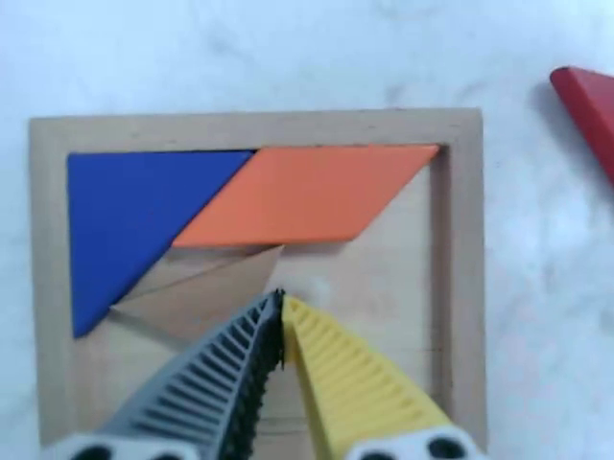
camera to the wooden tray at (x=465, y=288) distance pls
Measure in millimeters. About 120 millimetres
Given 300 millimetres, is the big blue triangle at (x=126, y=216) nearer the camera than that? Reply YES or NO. YES
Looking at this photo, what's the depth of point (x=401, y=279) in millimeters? About 124 millimetres
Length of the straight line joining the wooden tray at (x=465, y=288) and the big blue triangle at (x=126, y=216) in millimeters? About 94 millimetres
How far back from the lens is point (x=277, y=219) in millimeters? About 115 millimetres
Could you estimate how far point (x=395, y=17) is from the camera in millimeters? About 126 millimetres
